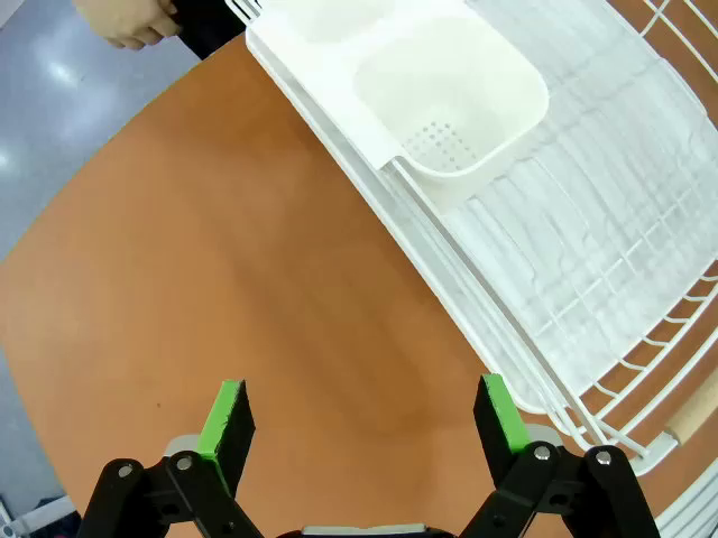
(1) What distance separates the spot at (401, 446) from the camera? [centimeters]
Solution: 28.1
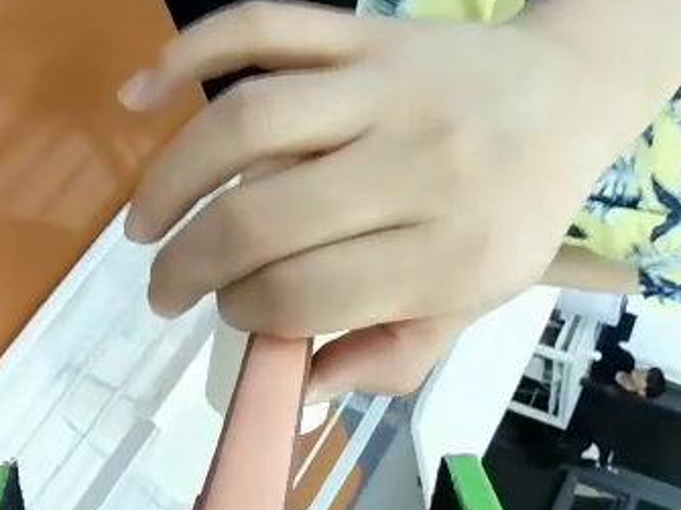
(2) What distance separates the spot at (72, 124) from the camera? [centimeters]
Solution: 46.4
